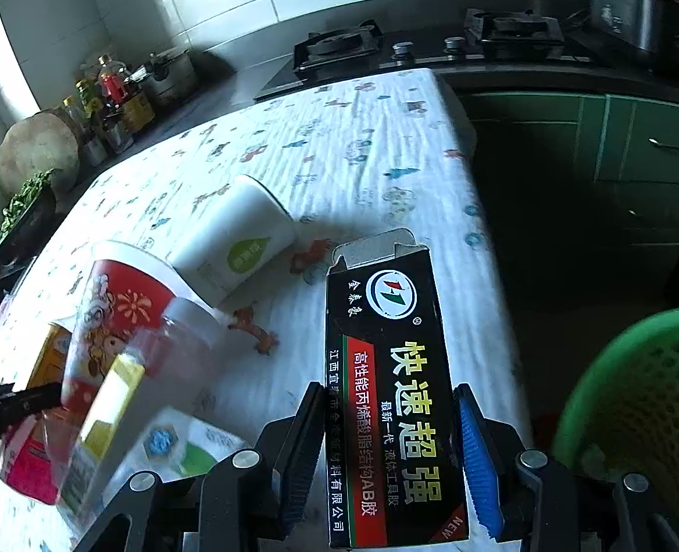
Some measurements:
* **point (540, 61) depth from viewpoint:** 52.9 cm
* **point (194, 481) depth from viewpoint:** 7.4 cm
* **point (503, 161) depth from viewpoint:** 64.5 cm
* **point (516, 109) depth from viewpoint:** 55.5 cm
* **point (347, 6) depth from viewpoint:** 86.4 cm
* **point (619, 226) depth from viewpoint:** 69.3 cm
